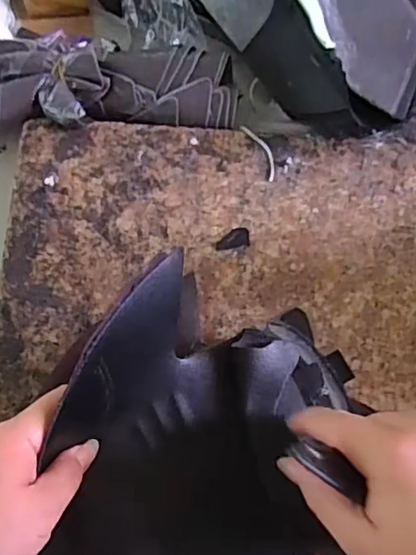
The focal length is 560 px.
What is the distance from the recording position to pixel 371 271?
0.397 metres

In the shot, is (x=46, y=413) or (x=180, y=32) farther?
(x=180, y=32)

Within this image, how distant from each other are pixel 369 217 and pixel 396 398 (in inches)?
4.93

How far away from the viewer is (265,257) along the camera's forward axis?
1.303ft

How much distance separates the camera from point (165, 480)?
1.037ft

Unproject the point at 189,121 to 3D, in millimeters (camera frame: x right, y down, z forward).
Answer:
(-15, -106, 428)

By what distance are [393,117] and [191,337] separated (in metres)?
0.189

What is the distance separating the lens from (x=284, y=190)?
41.6 centimetres

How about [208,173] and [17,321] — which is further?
[208,173]

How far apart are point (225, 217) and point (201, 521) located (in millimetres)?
204

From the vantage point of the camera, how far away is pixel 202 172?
1.369 feet

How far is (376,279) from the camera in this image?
1.296 ft

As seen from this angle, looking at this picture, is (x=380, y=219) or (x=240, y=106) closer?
(x=380, y=219)

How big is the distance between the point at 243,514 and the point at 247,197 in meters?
0.214

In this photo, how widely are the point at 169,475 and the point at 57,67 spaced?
0.299 meters

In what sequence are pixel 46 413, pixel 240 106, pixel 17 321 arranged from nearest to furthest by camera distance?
pixel 46 413 → pixel 17 321 → pixel 240 106

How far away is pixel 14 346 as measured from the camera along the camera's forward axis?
36.3cm

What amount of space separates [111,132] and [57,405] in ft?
0.736

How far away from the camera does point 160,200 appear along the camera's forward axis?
0.408 metres

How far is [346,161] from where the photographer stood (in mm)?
426

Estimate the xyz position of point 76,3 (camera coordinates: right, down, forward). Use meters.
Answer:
(-0.104, -0.207, 0.482)

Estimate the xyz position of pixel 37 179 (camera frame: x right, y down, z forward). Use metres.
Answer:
(-0.121, -0.066, 0.409)

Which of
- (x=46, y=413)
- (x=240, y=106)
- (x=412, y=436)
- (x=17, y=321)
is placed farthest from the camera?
(x=240, y=106)
